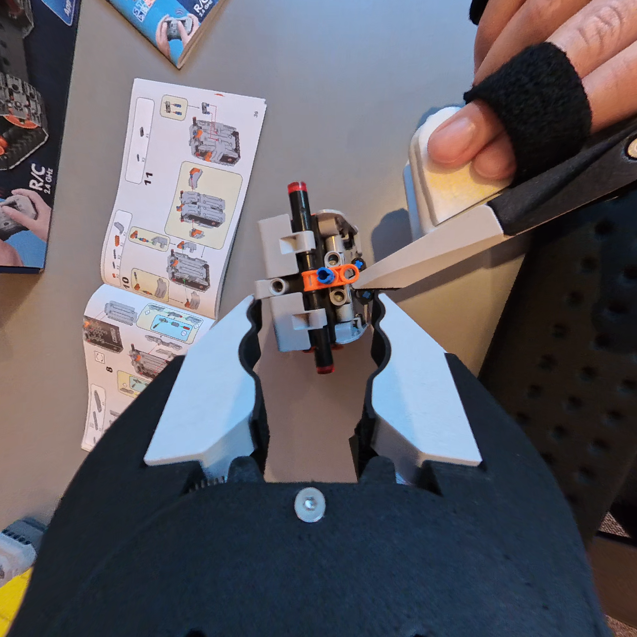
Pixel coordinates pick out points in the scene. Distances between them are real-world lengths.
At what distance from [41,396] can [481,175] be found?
0.438m

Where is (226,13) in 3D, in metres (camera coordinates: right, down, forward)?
(-0.073, -0.242, 0.212)

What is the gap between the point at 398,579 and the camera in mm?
41

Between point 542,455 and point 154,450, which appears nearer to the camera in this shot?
point 154,450

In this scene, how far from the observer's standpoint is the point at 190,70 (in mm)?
223

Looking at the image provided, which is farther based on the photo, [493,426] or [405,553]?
[493,426]

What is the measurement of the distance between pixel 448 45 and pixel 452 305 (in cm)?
18.1

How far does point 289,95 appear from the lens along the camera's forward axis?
0.690ft

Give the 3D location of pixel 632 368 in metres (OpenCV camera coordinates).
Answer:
(0.195, 0.031, 0.166)

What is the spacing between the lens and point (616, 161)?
0.255 ft

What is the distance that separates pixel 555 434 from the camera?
0.179 m

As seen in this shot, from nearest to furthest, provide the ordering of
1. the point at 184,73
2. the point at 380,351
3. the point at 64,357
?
the point at 380,351, the point at 184,73, the point at 64,357

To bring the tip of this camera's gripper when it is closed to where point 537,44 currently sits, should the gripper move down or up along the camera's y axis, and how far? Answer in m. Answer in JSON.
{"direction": "up", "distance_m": 0.069}

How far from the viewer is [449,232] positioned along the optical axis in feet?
0.344

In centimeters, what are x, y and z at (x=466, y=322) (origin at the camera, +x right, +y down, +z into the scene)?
(11.2, 0.3, 20.2)

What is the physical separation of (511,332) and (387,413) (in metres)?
0.161

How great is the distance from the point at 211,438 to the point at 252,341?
0.044m

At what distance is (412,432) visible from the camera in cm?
6.7

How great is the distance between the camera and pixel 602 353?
169 mm

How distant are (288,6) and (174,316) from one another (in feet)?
0.857

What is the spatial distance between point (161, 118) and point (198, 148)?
44 millimetres

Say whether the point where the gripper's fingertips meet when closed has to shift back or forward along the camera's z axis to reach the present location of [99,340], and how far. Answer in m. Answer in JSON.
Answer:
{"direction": "forward", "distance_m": 0.099}

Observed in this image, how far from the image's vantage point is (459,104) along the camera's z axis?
0.618ft

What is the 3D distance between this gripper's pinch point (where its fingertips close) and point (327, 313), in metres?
0.041

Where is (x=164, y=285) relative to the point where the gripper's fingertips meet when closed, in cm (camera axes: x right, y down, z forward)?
(-13.9, -1.6, 8.8)

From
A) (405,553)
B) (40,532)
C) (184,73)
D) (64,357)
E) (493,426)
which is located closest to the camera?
(405,553)
